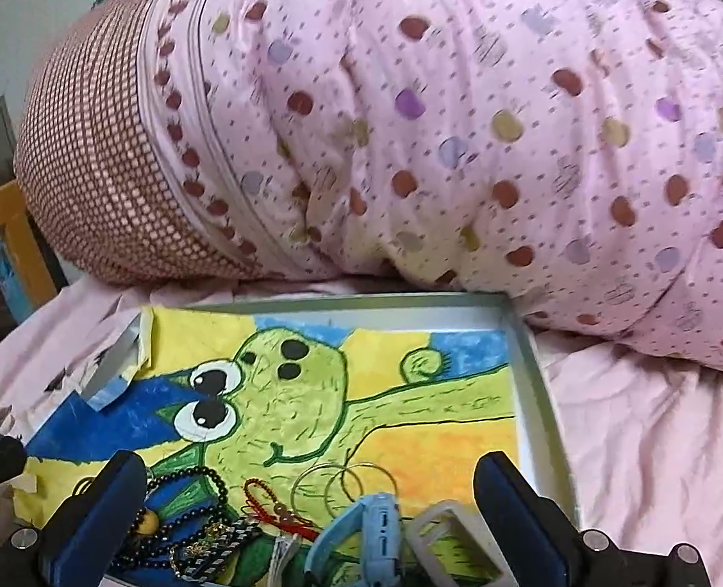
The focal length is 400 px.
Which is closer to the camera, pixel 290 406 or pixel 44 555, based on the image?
pixel 44 555

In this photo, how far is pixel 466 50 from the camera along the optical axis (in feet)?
0.663

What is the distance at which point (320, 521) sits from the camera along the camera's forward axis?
201mm

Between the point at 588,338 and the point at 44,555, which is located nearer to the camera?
the point at 44,555

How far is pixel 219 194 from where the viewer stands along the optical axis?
0.303 meters

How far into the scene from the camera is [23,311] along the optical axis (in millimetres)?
1197

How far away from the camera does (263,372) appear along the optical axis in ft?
1.021

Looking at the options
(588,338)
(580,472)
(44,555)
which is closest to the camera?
(44,555)

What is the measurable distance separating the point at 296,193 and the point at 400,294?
0.390 ft

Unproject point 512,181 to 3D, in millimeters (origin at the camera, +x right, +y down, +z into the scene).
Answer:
(94, -70, 225)

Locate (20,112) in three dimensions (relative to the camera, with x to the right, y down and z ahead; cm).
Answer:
(-107.1, -65.8, 82.5)

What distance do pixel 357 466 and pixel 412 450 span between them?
3.7 centimetres

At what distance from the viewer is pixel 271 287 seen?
0.420 meters

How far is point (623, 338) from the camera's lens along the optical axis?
0.899 feet

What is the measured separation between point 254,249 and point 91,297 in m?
0.304

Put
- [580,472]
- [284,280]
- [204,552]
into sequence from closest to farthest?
[204,552]
[580,472]
[284,280]

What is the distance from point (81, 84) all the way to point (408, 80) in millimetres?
316

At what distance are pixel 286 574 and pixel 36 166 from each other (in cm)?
47.4

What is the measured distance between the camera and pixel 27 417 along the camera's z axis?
269 mm

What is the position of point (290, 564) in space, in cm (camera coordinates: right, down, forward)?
(-3.2, 13.6, 16.1)

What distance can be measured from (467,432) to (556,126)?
0.203 metres

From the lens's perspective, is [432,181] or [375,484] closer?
[375,484]

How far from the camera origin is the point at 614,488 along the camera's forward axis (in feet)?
0.632
